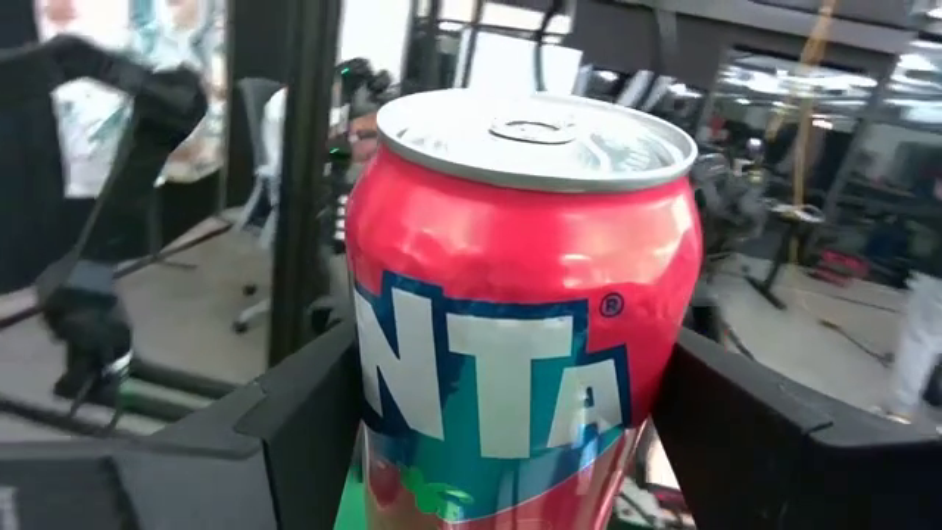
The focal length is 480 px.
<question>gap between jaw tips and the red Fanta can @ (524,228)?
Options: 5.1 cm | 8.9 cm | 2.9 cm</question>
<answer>5.1 cm</answer>
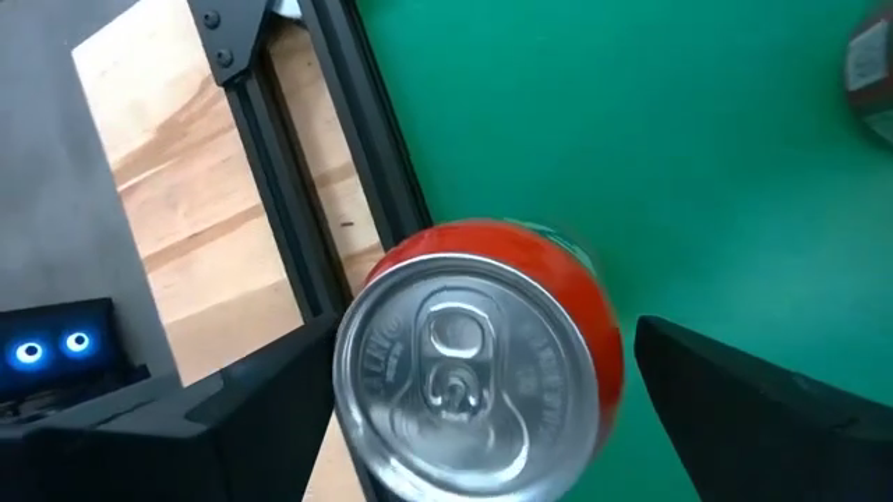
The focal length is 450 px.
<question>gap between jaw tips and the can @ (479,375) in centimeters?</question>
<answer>2.7 cm</answer>
